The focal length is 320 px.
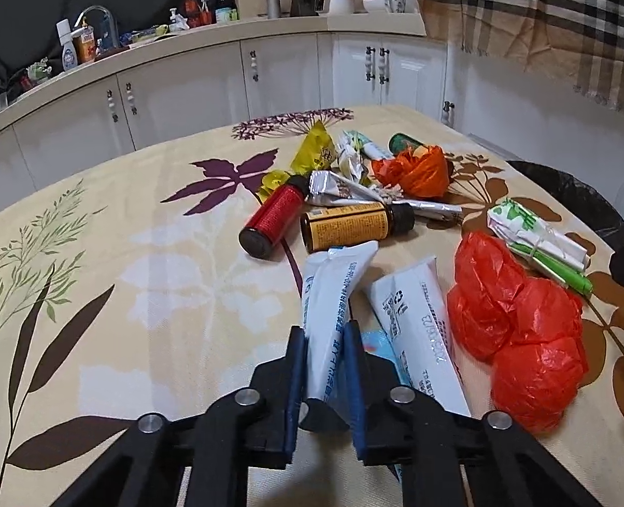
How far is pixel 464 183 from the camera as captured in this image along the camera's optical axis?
252 millimetres

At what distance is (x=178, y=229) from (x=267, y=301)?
10.6cm

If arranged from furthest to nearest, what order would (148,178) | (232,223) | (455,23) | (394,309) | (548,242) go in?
(455,23) → (148,178) → (232,223) → (548,242) → (394,309)

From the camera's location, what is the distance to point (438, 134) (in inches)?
13.37

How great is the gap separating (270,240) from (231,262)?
31 mm

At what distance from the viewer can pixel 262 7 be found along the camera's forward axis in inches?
48.38

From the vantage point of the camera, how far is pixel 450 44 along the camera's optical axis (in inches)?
23.07

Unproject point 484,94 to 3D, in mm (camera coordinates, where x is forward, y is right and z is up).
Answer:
(571, 382, 359)

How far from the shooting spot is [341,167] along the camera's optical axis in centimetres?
26.3

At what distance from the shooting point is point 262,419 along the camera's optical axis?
70 mm

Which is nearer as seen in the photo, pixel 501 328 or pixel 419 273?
pixel 501 328

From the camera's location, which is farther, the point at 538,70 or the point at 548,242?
the point at 538,70

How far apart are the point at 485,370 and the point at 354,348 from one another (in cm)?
7.6

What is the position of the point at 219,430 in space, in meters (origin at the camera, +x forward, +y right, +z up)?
(0.061, -0.021, -0.039)

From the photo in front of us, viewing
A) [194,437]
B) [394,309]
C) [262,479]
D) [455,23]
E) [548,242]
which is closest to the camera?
[194,437]

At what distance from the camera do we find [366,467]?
100mm

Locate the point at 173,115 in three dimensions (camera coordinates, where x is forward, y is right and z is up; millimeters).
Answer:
(950, -481, 475)

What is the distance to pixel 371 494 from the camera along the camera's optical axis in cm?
9.1

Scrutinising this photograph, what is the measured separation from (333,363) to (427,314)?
0.147ft

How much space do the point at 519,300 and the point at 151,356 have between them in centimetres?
17.3

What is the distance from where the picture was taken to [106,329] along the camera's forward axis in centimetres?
15.6

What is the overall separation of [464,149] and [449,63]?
49.9 cm

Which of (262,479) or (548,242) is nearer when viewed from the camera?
(262,479)
